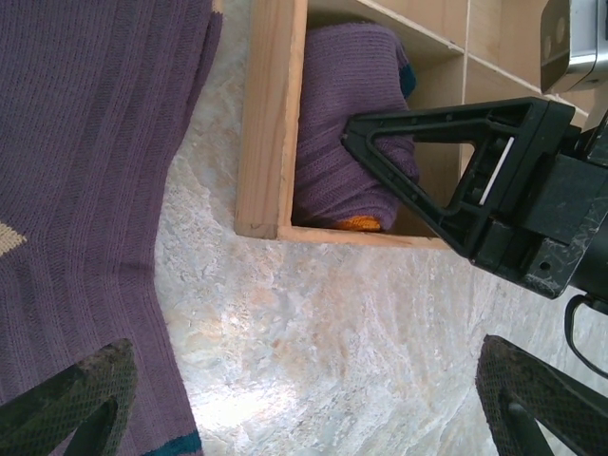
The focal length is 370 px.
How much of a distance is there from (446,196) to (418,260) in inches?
2.76

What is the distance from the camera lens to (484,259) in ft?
0.46

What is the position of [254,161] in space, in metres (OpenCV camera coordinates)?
(-0.023, -0.032, 0.175)

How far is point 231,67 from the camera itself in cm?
19.0

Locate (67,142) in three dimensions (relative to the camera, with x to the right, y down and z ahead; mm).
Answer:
(-92, -34, 144)

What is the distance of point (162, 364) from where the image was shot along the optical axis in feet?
0.55

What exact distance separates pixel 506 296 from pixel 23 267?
1.162 feet

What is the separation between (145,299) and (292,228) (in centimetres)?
6.7

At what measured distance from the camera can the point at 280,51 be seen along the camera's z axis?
0.16 metres

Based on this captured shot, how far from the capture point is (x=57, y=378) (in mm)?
71

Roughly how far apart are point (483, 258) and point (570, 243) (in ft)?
0.09

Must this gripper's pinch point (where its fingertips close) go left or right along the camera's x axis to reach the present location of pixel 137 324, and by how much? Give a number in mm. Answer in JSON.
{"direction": "left", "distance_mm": 70}

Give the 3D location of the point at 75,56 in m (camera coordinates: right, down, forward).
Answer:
(-0.090, -0.068, 0.145)

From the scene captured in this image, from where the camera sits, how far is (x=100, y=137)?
150mm

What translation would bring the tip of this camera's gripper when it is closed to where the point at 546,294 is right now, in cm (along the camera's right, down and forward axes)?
(8.2, -1.1, 3.1)

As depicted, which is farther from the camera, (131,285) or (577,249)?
(131,285)

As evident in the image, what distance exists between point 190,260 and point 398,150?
113 mm

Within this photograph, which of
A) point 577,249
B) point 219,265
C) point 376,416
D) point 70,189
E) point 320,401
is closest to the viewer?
point 577,249

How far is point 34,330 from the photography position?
139mm

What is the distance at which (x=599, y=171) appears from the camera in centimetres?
12.1

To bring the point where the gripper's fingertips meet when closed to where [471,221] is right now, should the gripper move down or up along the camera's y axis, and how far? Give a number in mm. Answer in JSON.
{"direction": "up", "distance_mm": 36}

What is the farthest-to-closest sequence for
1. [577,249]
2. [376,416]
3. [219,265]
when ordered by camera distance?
[376,416], [219,265], [577,249]

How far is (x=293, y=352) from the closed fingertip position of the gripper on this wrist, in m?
0.13

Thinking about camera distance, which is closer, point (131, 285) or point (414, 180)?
point (131, 285)

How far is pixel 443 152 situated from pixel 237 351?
0.528ft

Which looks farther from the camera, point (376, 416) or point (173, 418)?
point (376, 416)

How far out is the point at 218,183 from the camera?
0.621 feet
